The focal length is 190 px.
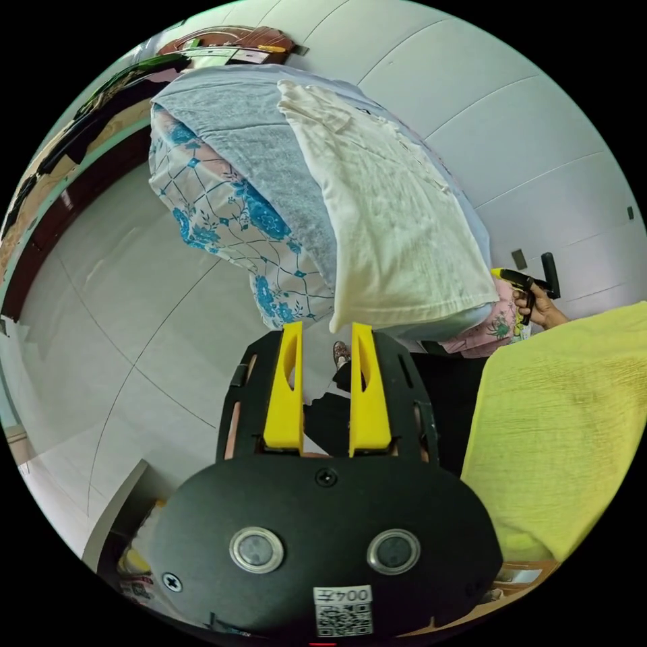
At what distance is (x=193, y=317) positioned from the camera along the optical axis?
3.254ft

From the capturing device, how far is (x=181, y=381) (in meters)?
0.920

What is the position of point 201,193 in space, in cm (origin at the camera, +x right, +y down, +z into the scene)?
(-18.4, -20.1, 20.3)

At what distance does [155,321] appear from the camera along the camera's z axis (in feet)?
2.895

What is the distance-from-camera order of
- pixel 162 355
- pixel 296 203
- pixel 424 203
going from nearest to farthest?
pixel 296 203, pixel 424 203, pixel 162 355

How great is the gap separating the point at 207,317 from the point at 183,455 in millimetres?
918

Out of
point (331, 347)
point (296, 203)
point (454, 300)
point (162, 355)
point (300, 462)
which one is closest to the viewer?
point (300, 462)

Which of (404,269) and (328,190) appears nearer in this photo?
(328,190)

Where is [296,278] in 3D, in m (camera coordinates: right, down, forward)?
(-0.046, -0.083, 0.303)

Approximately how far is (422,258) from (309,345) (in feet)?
3.376

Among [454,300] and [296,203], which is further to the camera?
[454,300]

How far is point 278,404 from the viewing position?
73 millimetres

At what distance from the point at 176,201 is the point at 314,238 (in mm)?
259

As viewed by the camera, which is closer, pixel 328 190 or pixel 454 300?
pixel 328 190

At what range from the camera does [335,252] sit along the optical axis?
0.773 ft

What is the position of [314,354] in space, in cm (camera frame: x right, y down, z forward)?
(-7.4, 17.1, 130.2)

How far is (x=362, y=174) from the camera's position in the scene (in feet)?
1.028

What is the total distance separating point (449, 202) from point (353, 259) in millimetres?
709

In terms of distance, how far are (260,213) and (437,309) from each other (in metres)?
0.338

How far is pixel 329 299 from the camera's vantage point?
12.99 inches

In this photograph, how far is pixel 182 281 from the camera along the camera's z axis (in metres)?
0.978

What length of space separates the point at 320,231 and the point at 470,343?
1.709 meters

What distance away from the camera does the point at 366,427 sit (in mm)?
65
